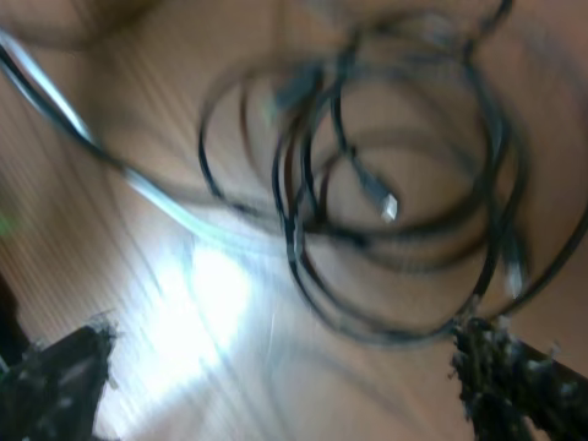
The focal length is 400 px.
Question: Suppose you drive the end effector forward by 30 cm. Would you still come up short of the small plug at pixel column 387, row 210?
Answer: no

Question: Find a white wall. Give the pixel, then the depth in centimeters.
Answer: I'd need a view that shows the white wall, and this one doesn't.

